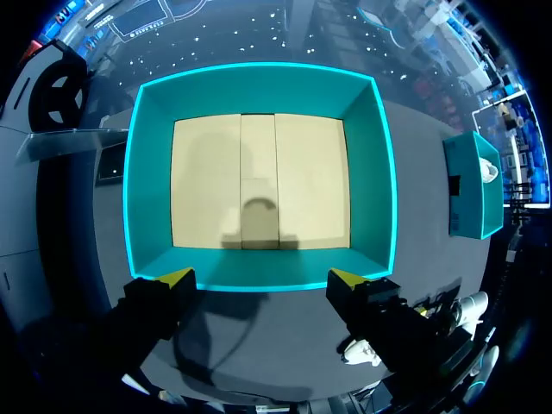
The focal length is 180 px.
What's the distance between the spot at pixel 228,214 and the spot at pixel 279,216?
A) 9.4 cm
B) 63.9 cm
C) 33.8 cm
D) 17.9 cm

A

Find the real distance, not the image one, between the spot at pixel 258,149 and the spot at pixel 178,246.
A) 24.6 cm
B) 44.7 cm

A

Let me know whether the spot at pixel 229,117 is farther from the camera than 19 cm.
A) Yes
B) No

A

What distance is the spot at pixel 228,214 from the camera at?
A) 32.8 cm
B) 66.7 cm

A

